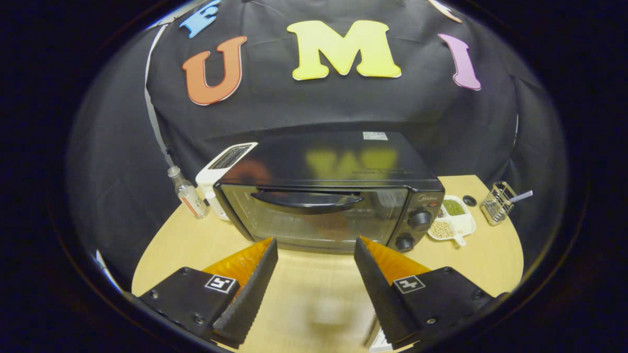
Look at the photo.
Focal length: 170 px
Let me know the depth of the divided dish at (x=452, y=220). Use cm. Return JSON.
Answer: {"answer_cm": 29.1}
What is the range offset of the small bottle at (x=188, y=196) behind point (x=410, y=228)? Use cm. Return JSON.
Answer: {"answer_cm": 16.6}
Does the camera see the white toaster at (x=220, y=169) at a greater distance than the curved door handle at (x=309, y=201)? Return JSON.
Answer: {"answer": true}
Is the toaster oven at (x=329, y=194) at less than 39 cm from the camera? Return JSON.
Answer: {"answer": true}
